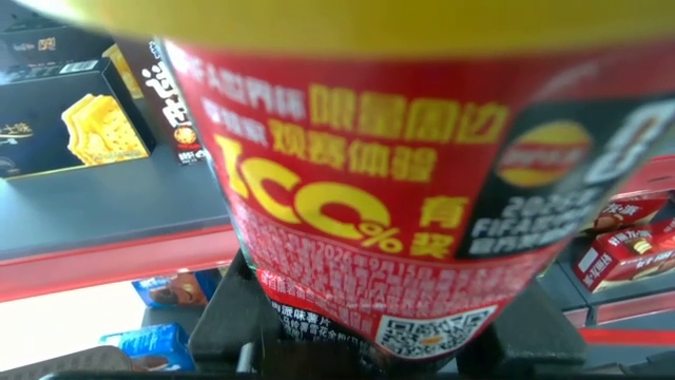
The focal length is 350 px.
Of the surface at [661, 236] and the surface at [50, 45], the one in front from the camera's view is the surface at [50, 45].
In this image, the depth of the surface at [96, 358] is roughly 28.9 cm.
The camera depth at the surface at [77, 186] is 35.5 cm.
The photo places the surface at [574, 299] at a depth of 65.4 cm.
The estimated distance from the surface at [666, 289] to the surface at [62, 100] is 98.8 cm.
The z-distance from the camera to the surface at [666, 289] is 64.7 cm.
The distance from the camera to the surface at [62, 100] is 32.8 cm.
